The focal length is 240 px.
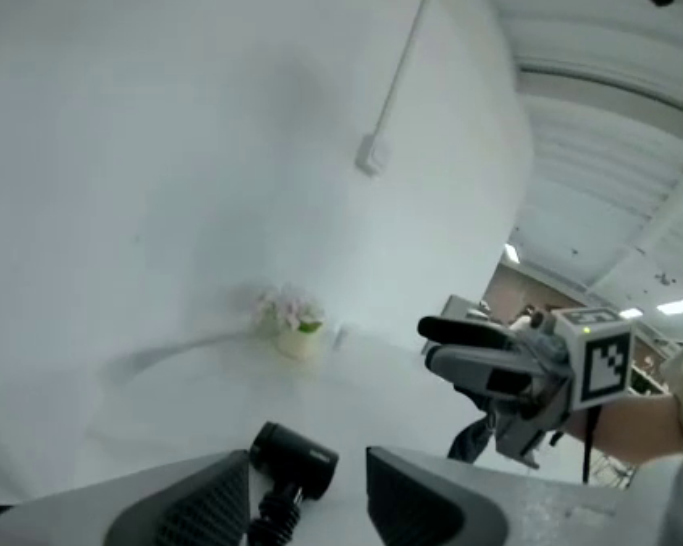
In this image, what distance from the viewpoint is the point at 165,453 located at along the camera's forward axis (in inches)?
8.83

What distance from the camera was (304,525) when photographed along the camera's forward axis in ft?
0.687

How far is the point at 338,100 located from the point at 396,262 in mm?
625

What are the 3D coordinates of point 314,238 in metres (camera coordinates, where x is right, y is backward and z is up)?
(-0.076, -0.694, 0.099)

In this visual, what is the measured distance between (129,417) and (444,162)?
1283 mm

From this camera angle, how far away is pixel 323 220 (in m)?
0.697

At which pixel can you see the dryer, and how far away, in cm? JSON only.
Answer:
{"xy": [294, 461], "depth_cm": 24.1}

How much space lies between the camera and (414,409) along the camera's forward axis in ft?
1.991

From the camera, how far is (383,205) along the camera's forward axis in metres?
0.844

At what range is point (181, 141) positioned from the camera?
394 mm

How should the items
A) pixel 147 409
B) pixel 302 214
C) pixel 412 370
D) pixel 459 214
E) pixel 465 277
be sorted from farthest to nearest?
pixel 465 277, pixel 459 214, pixel 412 370, pixel 302 214, pixel 147 409

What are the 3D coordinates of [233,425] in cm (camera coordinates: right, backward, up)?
(-18.3, -33.8, -26.1)

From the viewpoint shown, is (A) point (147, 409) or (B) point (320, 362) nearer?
(A) point (147, 409)

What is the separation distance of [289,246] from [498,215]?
5.653 feet

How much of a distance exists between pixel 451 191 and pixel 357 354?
0.867 m

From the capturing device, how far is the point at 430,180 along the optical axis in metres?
0.983

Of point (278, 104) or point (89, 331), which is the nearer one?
point (89, 331)

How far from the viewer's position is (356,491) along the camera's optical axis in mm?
292
